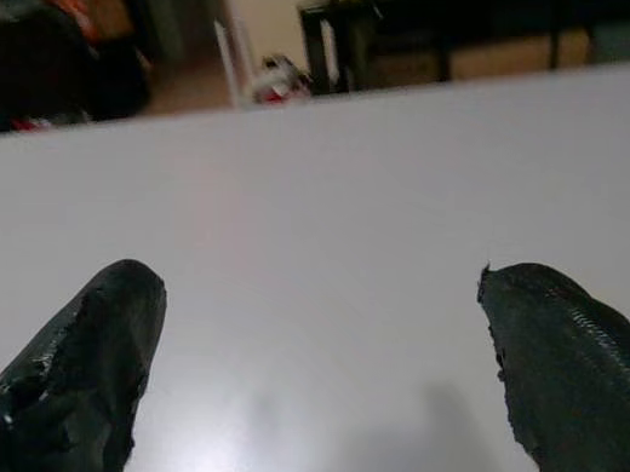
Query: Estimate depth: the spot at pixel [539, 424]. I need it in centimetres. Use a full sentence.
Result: Relative to the camera, the spot at pixel [539, 424] sits at a depth of 8.2 centimetres.
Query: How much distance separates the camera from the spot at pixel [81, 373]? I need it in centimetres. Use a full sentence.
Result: From where the picture was taken, the spot at pixel [81, 373] is about 6.7 centimetres away.
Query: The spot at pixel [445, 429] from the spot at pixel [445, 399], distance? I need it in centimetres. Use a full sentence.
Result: The estimated distance from the spot at pixel [445, 399] to the spot at pixel [445, 429] is 1.5 centimetres.
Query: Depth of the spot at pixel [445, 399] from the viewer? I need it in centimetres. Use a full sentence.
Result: The spot at pixel [445, 399] lies at roughly 21.8 centimetres from the camera.
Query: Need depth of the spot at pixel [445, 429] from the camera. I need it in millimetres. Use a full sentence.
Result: From the viewpoint of this photo, the spot at pixel [445, 429] is 206 millimetres away.
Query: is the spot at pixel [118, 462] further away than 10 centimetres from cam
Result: No
